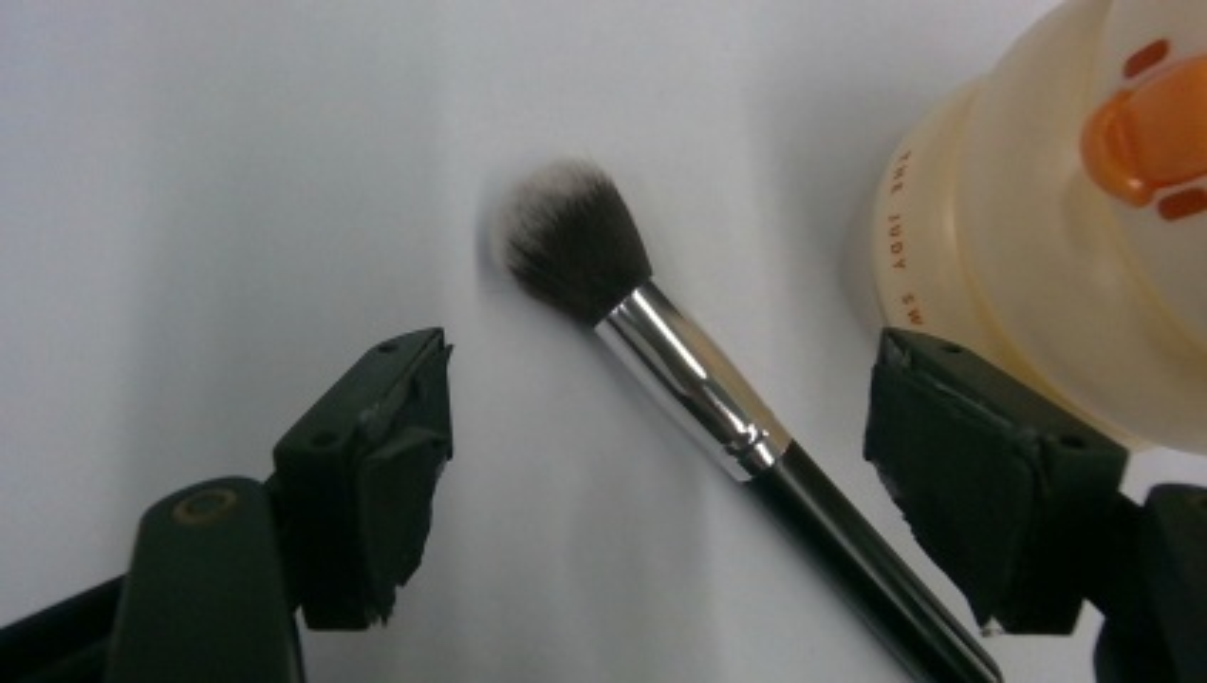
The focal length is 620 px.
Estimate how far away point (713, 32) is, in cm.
17.8
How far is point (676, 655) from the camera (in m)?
0.147
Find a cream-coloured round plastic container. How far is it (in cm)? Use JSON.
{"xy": [1040, 212], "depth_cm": 11.2}
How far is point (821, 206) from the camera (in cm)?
17.3
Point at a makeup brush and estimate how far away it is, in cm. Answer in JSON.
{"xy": [567, 249], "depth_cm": 13.8}
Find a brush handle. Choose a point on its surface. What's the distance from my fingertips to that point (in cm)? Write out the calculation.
Where the fingertips would meet: at (651, 377), depth ≈ 11.2 cm
Brush handle: at (920, 630), depth ≈ 14.2 cm
Ahead = object depth − fingertip depth = 14.2 − 11.2 = 3.0 cm
Right of the fingertips ≈ 6.5 cm
Down from the fingertips ≈ 6.0 cm
Distance = √(ahead² + right² + down²) = √(3.0² + 6.5² + 6.0²) = 9.3 cm
